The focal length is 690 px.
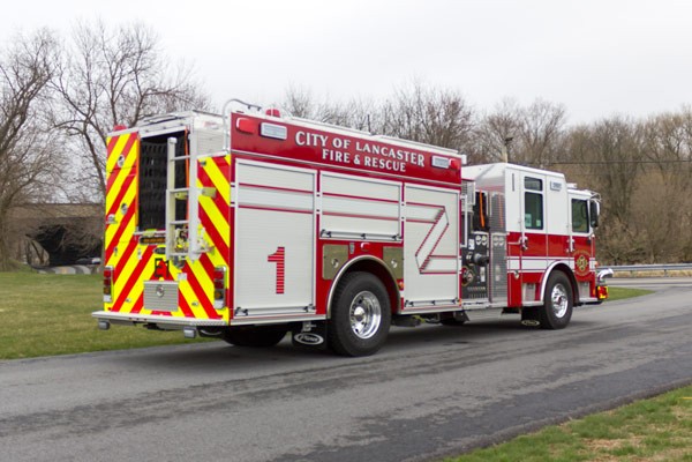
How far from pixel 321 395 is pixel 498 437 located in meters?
2.11

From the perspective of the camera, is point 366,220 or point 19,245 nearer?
point 366,220

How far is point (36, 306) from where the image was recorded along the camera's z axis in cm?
1609

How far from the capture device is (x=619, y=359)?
29.6 ft

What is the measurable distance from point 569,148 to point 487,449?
161 ft

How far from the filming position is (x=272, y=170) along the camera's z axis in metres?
8.33

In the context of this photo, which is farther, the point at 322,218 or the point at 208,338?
the point at 208,338

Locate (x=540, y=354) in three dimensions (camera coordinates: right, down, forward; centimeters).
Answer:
(272, 172, 964)

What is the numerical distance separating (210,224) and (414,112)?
3147cm

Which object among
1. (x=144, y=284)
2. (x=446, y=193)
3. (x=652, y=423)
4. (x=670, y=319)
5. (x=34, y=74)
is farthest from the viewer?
(x=34, y=74)

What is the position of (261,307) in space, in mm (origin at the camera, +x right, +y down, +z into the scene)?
(-999, 904, 8117)

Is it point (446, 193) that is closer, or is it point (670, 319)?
point (446, 193)

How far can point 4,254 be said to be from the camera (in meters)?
43.1

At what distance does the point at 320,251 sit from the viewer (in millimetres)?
8805

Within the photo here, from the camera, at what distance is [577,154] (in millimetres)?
50438

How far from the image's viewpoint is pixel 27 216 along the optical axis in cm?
4328

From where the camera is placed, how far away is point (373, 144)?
959cm

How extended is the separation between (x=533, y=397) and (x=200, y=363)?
4243 millimetres

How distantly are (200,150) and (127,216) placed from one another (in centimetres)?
150

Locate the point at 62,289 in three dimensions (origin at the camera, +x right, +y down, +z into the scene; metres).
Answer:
(-9.30, 1.91, 22.62)

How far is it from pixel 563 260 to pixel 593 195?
202 centimetres

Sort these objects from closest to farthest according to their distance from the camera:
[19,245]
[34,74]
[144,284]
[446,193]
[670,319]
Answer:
[144,284] → [446,193] → [670,319] → [34,74] → [19,245]

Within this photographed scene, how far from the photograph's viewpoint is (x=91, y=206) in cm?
3519
